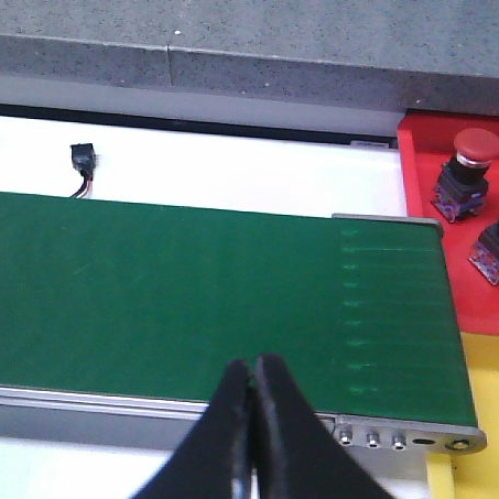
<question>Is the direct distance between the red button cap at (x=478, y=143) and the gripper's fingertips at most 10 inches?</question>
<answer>no</answer>
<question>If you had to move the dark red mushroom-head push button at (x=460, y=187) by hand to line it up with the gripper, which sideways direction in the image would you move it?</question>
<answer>left</answer>
